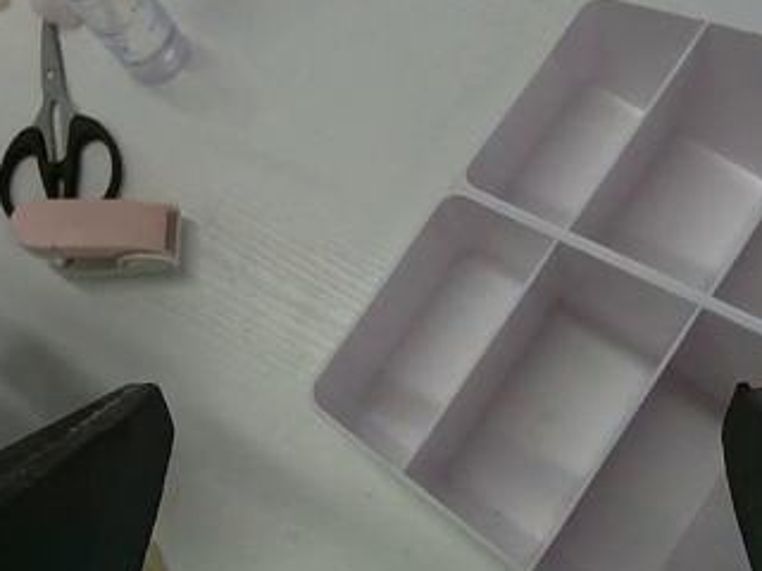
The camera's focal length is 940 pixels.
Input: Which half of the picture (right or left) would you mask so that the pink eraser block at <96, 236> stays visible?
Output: right
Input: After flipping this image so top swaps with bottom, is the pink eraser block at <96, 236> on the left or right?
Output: left
